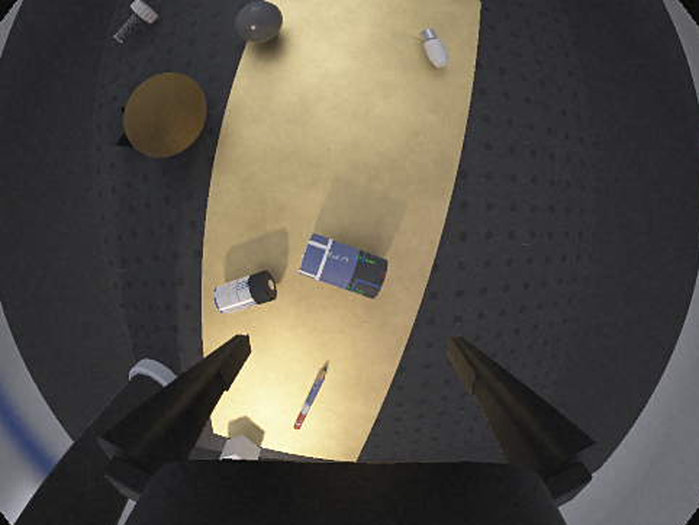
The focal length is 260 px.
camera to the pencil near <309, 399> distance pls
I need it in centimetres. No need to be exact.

25 cm

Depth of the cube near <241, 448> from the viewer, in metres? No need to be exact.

0.26 m

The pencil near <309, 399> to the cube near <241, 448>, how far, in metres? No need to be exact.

0.14 m

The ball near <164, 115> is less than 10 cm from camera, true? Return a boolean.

False

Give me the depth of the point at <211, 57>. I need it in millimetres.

169 mm

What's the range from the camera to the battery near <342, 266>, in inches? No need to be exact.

7 in

